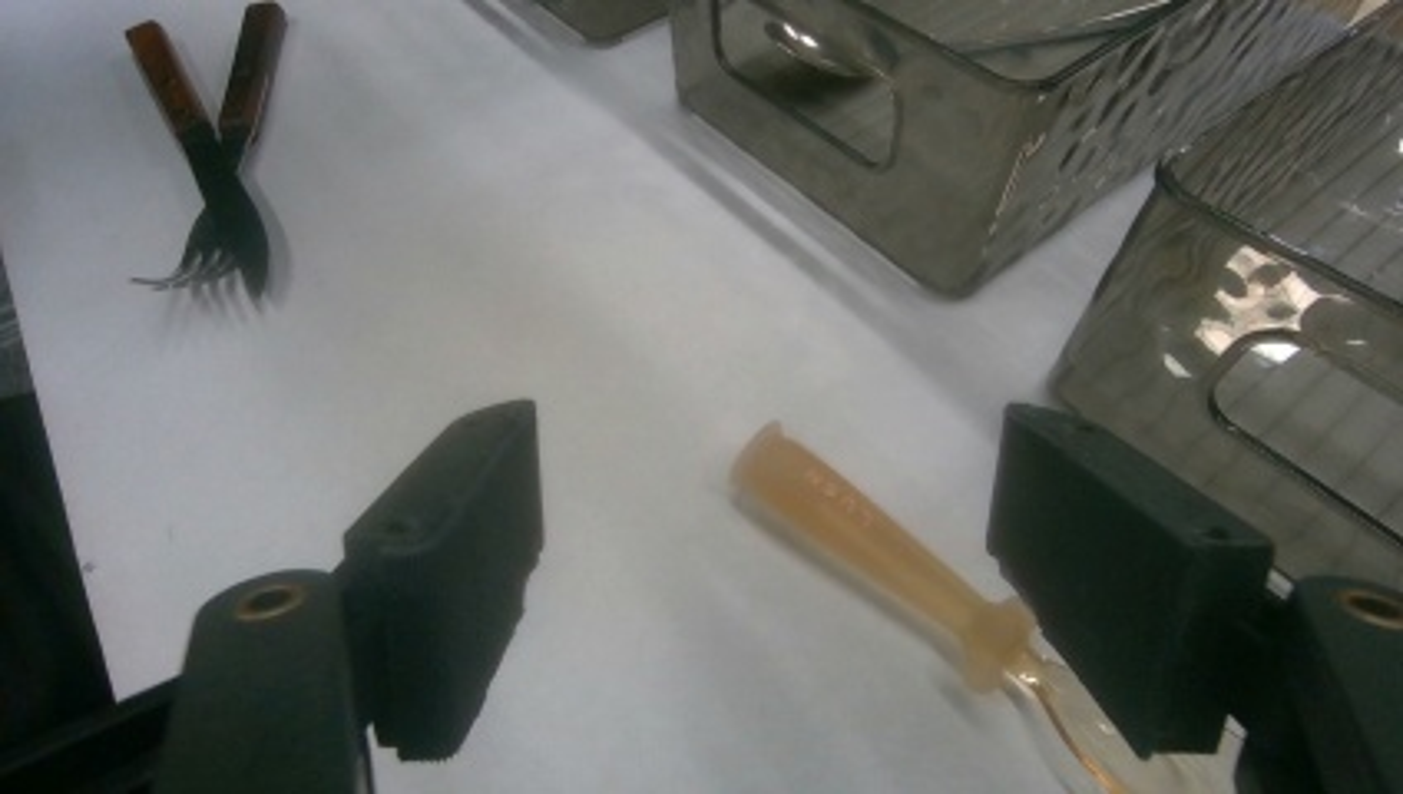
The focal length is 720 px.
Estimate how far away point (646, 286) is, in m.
0.24
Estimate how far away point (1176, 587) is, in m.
0.07
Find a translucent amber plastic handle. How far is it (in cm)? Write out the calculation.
Position in the image: (785, 481)
Opposite edges: (752, 440), (1015, 661)
Span in the image = sqrt((1015 - 752)^2 + (661 - 440)^2) = 344 px
True span ≈ 7.9 cm
Distance from the camera = focal length * true span / span in the image = 720 * 7.9 / 344 = 16.5 cm
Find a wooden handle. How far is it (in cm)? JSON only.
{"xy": [153, 51], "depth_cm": 32.0}
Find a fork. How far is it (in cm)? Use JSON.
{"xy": [206, 259], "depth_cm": 25.3}
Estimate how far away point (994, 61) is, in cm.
30.2
